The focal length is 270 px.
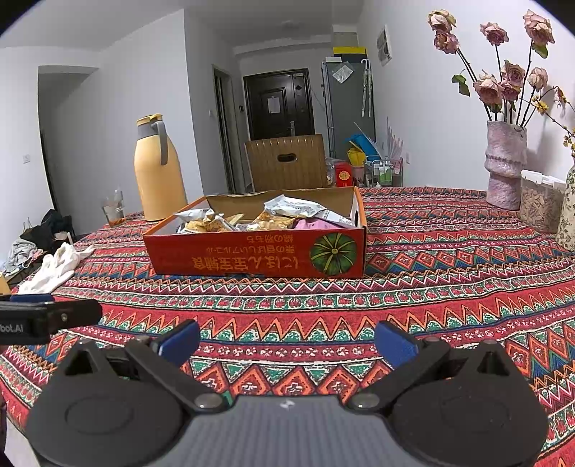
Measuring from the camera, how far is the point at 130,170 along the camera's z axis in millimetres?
2775

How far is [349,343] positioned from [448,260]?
0.23 metres

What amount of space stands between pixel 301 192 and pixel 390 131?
2140 mm

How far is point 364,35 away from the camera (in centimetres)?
223.0

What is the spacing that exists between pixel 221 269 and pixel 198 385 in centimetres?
31.2

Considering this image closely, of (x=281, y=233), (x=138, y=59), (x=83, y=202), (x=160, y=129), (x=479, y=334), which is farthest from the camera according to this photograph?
(x=83, y=202)

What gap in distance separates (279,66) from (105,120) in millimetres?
3093

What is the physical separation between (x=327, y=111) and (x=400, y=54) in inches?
56.47

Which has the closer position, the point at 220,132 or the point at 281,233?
the point at 281,233

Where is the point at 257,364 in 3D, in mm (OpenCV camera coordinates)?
(-27, 94, 225)

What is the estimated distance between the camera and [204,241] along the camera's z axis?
13.60 inches

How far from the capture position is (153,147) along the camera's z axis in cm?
62.0

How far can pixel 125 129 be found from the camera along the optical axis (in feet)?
8.28

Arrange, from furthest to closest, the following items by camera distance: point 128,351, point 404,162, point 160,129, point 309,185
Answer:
1. point 404,162
2. point 309,185
3. point 160,129
4. point 128,351

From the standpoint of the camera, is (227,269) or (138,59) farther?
(138,59)

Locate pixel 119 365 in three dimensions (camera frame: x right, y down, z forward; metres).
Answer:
(-0.059, 0.037, 0.074)

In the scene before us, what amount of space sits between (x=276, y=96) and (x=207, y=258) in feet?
15.98

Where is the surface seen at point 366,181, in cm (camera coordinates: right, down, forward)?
(64.9, -64.8, 211.5)

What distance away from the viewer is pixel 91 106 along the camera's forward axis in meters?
2.36

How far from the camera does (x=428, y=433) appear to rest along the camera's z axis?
40mm

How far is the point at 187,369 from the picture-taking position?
0.727ft

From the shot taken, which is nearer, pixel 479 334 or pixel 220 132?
pixel 479 334

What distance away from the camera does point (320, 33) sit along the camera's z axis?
10.547 feet
